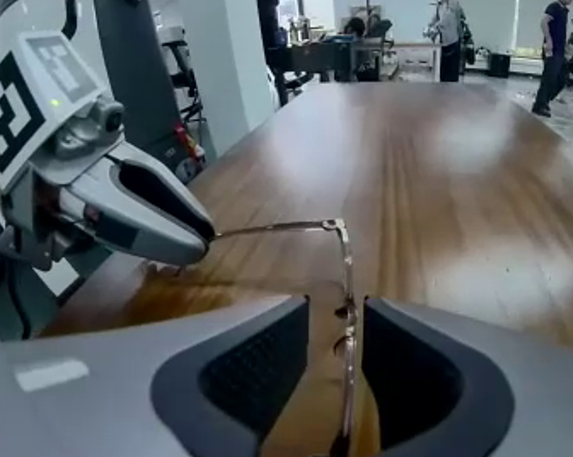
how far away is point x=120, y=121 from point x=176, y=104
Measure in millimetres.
about 1160 millimetres
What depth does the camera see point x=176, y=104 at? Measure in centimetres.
about 113.8 centimetres
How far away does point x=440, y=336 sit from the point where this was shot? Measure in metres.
about 0.077 metres
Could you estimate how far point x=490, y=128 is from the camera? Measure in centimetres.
about 34.6 centimetres
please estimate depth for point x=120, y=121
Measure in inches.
about 7.0 inches
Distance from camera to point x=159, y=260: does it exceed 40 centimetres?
no
